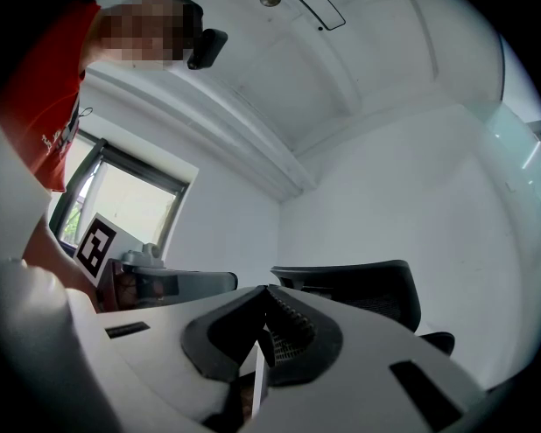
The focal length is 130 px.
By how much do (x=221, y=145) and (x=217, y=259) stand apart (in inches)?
32.69

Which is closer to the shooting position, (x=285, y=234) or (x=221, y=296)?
(x=221, y=296)

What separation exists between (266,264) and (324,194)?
2.652ft

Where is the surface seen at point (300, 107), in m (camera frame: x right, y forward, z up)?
(0.366, 1.298, 1.312)

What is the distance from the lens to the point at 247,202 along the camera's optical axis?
3.743 ft

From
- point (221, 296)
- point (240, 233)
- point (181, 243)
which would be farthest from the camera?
point (240, 233)

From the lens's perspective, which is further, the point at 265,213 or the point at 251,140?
the point at 265,213

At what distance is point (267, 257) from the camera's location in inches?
44.93

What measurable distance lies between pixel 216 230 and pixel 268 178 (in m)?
0.622

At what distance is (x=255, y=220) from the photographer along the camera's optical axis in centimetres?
114.9

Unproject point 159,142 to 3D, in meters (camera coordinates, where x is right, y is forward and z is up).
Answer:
(-0.822, 0.729, 0.554)

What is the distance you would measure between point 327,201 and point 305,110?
1.186 m

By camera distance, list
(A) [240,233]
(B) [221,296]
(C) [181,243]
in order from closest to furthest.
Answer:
(B) [221,296] < (C) [181,243] < (A) [240,233]

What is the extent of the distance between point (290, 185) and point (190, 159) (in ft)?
2.859

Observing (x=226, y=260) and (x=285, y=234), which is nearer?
(x=226, y=260)

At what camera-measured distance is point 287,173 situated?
1117 mm

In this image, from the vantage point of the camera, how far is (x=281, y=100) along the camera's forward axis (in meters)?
1.247

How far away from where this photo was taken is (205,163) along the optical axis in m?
0.948

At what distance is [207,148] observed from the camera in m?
0.940

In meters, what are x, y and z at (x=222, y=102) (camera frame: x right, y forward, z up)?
(-0.281, 0.613, 0.676)

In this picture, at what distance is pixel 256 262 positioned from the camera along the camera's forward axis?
3.454ft

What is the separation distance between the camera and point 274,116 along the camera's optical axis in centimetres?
142.0

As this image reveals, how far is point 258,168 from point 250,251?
68.4 cm
